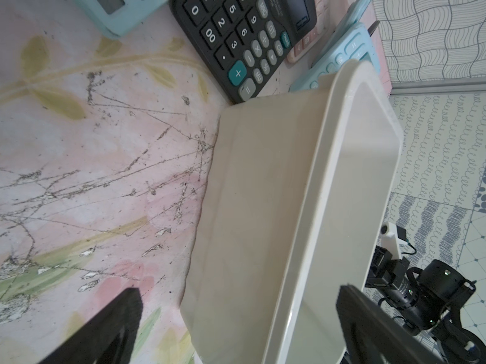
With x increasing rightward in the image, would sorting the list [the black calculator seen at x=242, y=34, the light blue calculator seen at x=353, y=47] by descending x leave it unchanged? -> No.
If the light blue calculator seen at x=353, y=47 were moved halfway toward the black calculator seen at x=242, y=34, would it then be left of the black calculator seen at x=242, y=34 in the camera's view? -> No.
